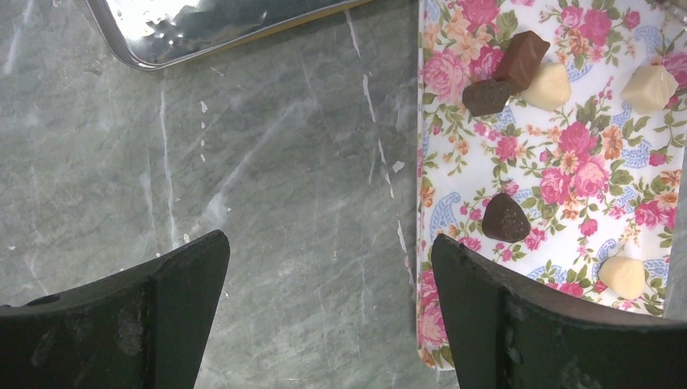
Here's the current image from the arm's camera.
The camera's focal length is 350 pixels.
If pixels are streamed from the bottom row upward, does the brown bar seen at (522, 58) arrive after the dark heart seen at (505, 217)?
Options: yes | no
=> yes
If the brown bar seen at (522, 58) were reflected across the gripper in the camera view, which side of the gripper would it end up on, right or left?
Options: right | left
=> left
Sweeping right in the camera image, does the gripper travel toward or away from the brown bar seen at (522, 58)?
Options: toward | away from
=> toward
